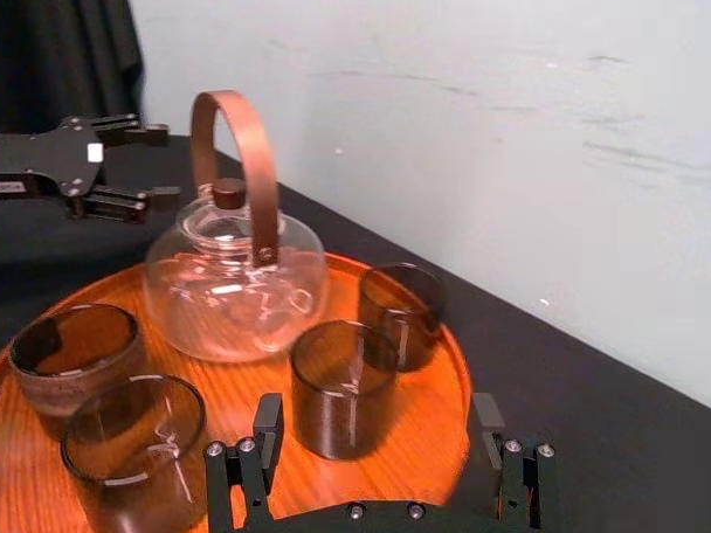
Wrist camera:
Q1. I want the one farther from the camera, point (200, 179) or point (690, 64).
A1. Point (200, 179)

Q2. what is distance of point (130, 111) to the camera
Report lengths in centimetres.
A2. Approx. 95.1 centimeters

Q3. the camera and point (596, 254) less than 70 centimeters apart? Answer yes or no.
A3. Yes

